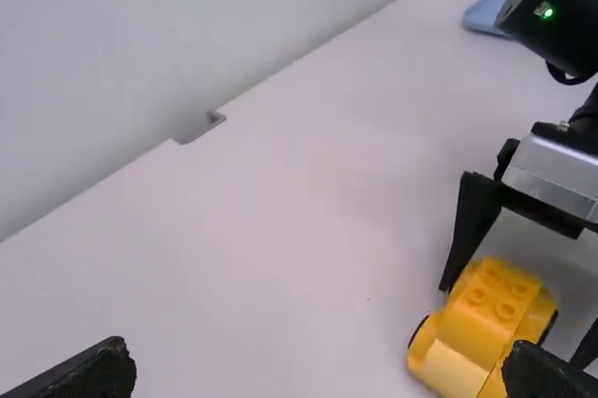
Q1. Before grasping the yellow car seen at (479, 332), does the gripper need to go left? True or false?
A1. False

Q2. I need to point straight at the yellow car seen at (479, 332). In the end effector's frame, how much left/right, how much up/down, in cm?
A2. Shift 8.8 cm right and 7.2 cm down.

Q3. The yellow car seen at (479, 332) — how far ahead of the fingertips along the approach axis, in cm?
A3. About 8.9 cm along the axis.

